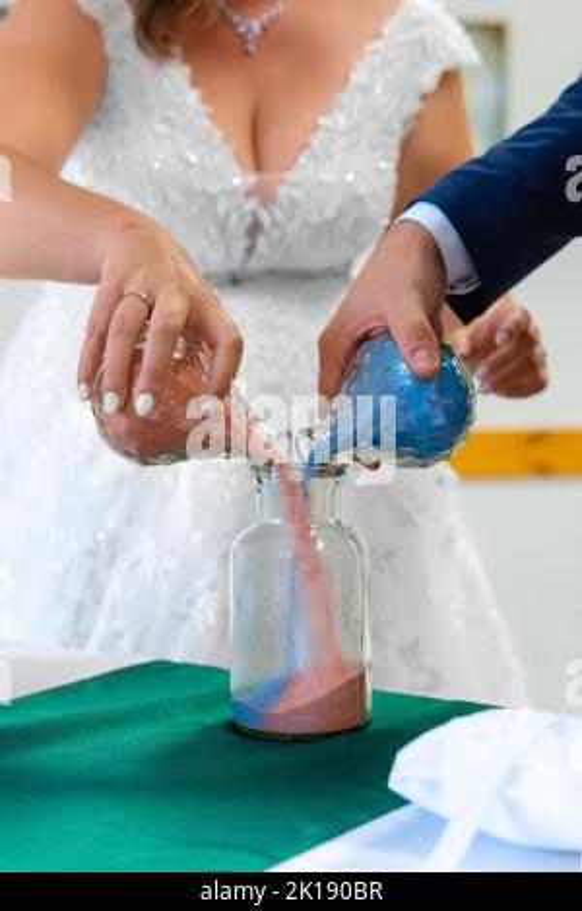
Of the white dress shirt cuff and the point at (458,737), which has the smaller depth?
[A] the point at (458,737)
[B] the white dress shirt cuff
[A]
Determine whether the point at (121,563) or the point at (423,270) is closer to the camera.
[A] the point at (121,563)
[B] the point at (423,270)
[B]
Guess how far the clear glass vase @ (299,609) is from the lens.
[A] 294cm
[B] 139cm
[C] 621cm
[D] 1313cm
[B]
What's the camera's distance to the point at (449,751)?
[A] 122cm
[B] 76cm
[C] 48cm
[A]
What is the direct line distance between the point at (121,563) and the white dress shirt cuff @ (447,247)?
[A] 39cm
[B] 59cm
[C] 89cm
[D] 135cm
[B]
how far between the point at (458,737) and the clear glass vase @ (299,609)
[A] 20cm
[B] 37cm
[A]
